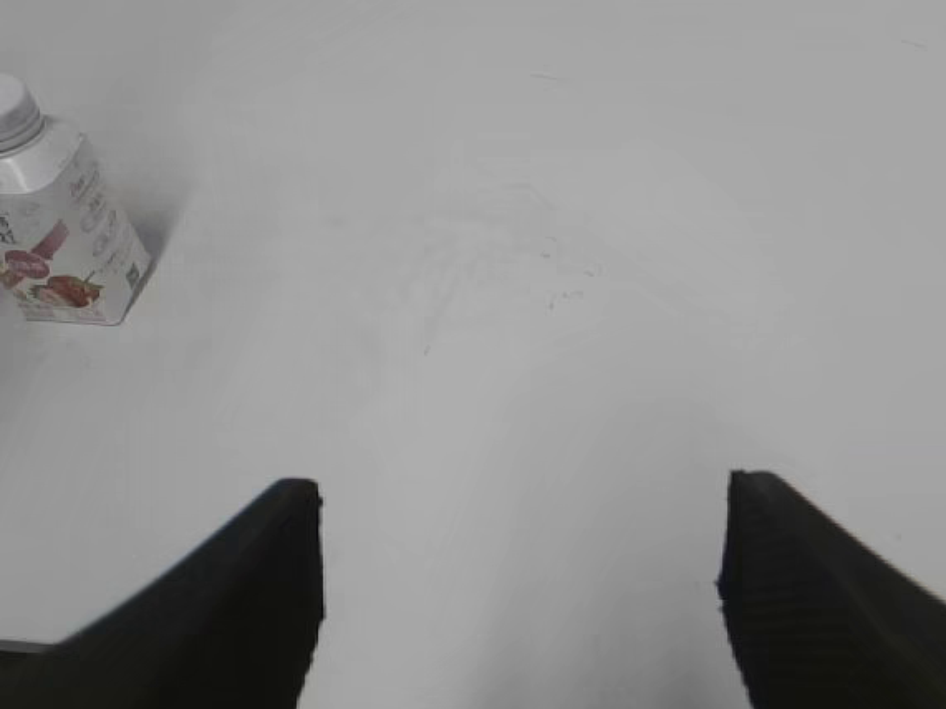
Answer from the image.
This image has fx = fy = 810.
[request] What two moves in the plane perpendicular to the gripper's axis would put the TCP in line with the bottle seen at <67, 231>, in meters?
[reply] Move 0.215 m to the left and 0.031 m down.
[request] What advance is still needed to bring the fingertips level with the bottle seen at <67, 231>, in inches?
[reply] 11.5 in.
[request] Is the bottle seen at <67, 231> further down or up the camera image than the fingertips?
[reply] In the camera image, the bottle seen at <67, 231> appears further up.
